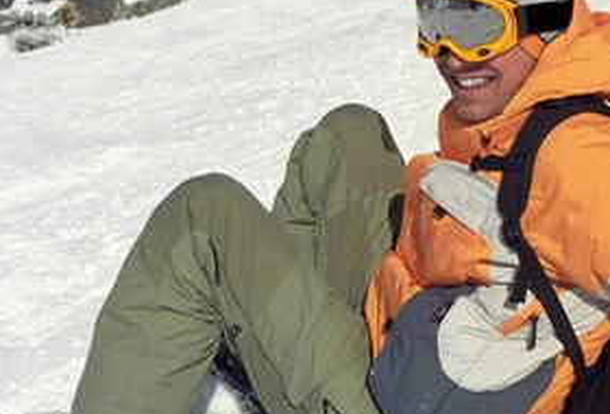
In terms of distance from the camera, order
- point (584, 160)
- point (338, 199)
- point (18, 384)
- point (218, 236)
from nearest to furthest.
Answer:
point (584, 160) < point (218, 236) < point (338, 199) < point (18, 384)

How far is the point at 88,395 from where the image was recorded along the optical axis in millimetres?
2223

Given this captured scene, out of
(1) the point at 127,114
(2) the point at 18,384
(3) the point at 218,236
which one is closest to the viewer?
(3) the point at 218,236

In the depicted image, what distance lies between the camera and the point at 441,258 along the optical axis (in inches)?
83.0

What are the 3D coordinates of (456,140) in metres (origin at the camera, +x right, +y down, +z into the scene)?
(0.34, -0.15, 2.12)

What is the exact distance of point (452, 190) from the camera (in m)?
2.05

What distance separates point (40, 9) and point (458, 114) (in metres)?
73.2

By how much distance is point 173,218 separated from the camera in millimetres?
2262

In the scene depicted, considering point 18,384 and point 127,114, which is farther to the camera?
point 127,114

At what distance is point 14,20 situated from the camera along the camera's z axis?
70460 mm

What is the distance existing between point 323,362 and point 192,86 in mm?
8400

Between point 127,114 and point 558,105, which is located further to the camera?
point 127,114

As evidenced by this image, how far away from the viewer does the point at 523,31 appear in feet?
6.61

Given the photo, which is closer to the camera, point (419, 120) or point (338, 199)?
point (338, 199)

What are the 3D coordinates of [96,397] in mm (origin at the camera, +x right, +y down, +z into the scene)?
(-489, 448, 2207)

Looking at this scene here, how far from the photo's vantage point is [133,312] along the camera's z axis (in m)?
2.21

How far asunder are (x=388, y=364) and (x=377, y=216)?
2.25ft

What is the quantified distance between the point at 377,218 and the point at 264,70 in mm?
7675

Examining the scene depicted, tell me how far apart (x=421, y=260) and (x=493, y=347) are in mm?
314

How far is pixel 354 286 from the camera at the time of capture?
108 inches

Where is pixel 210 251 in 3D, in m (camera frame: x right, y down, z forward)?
(-0.22, 0.11, 2.24)

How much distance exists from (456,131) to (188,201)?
64 cm

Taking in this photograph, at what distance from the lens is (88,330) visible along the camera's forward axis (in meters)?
4.23
